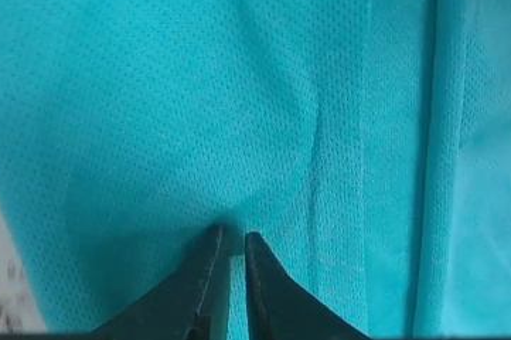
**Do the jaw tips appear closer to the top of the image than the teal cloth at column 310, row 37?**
No.

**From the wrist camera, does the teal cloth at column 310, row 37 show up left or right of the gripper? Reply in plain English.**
Easy: right.

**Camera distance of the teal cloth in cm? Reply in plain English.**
It's about 13.6 centimeters away.

